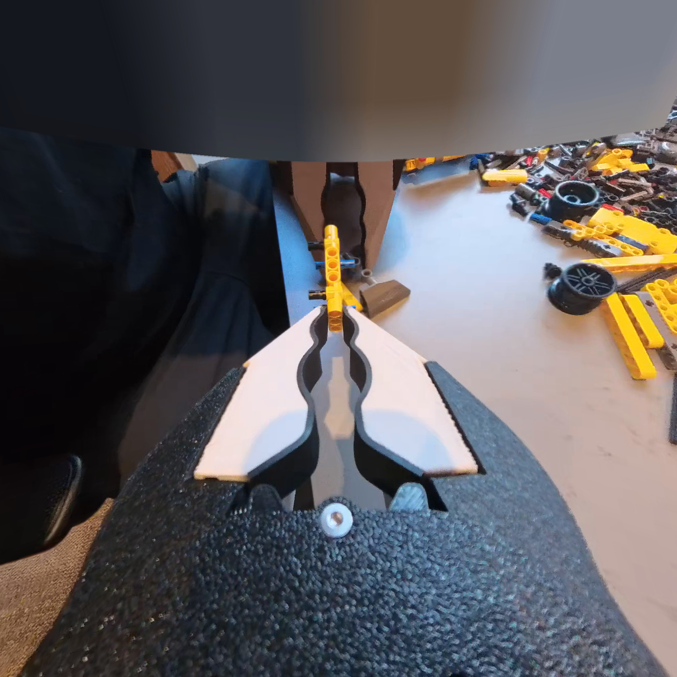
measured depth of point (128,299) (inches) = 10.6
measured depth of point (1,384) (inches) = 8.0
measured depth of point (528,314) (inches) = 7.9
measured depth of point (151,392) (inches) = 10.9
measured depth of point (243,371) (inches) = 3.6
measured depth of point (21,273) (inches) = 7.6
